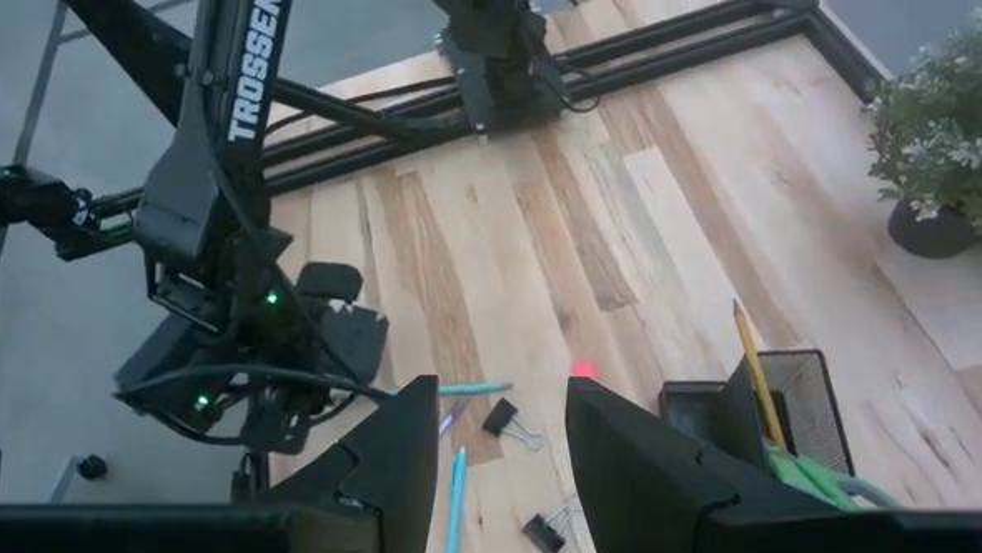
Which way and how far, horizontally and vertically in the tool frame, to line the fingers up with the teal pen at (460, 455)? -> 4 millimetres left, then 257 millimetres down
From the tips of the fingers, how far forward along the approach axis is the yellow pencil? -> 257 millimetres
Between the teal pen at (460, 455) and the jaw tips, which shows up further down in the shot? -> The teal pen at (460, 455)
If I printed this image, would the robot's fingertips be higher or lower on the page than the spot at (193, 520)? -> Higher
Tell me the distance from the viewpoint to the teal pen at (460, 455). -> 508 millimetres
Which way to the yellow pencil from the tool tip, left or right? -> Right
